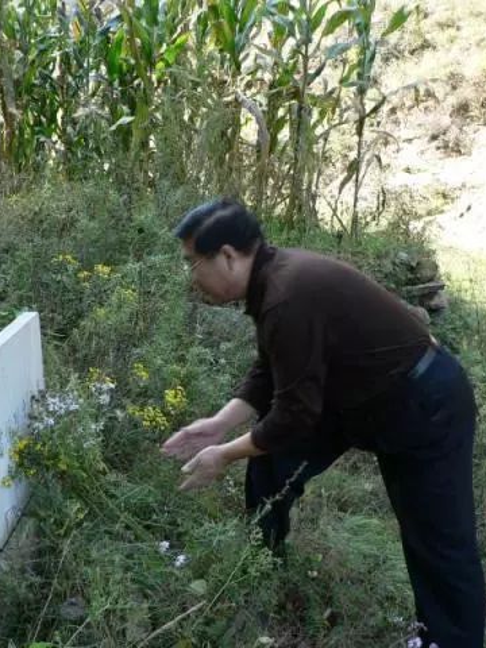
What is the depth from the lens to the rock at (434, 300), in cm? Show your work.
Opposite edges: (421, 304), (448, 304)
Physical size parallel to the image plane: about 20.4 cm
Size in the image = 448 - 421 = 27 px
Focal length: about 920 px
Depth = focal length * physical size / size in the image = 920 * 20.4 / 27 = 695.1 cm
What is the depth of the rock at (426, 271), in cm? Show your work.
Opposite edges: (413, 271), (439, 271)
Physical size parallel to the image plane: about 19.7 cm
Size in the image = 439 - 413 = 26 px
Depth = focal length * physical size / size in the image = 920 * 19.7 / 26 = 697.1 cm
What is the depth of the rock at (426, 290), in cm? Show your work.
Opposite edges: (403, 293), (445, 285)
Physical size parallel to the image plane: about 31.7 cm
Size in the image = sqrt((445 - 403)^2 + (293 - 285)^2) = 43 px
Depth = focal length * physical size / size in the image = 920 * 31.7 / 43 = 678.2 cm
